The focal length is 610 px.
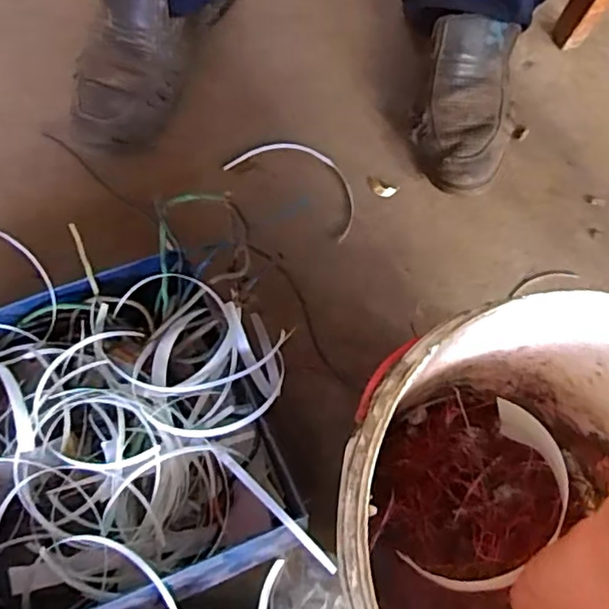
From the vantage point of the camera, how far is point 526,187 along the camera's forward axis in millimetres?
630

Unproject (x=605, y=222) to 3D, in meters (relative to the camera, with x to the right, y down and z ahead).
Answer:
(0.305, -0.083, 0.607)

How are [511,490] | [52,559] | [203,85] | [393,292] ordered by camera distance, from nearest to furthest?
[52,559] < [511,490] < [393,292] < [203,85]

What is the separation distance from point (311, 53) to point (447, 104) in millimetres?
179

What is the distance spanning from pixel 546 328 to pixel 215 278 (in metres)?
0.232

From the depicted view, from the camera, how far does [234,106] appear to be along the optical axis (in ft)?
2.133

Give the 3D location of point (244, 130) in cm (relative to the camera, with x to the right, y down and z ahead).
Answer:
(-6.2, -18.3, 64.4)

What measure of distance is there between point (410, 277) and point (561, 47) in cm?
33.2

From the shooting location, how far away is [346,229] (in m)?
0.603

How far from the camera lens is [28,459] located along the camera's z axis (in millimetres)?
434

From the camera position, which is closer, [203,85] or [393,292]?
[393,292]

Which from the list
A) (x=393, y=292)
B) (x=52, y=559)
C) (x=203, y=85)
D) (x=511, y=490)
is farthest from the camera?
(x=203, y=85)

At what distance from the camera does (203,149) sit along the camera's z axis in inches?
24.93

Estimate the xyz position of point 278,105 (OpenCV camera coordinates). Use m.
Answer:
(-0.028, -0.212, 0.654)

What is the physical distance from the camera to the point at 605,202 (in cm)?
61.2

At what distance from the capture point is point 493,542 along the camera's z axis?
0.418m

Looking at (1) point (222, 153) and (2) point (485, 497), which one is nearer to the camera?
(2) point (485, 497)

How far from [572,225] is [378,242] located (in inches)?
7.88

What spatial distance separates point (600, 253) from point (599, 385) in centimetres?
23.1

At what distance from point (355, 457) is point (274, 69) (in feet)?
1.628

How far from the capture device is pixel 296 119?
0.650 meters

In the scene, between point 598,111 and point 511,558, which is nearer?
point 511,558

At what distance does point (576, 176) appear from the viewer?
0.628 m
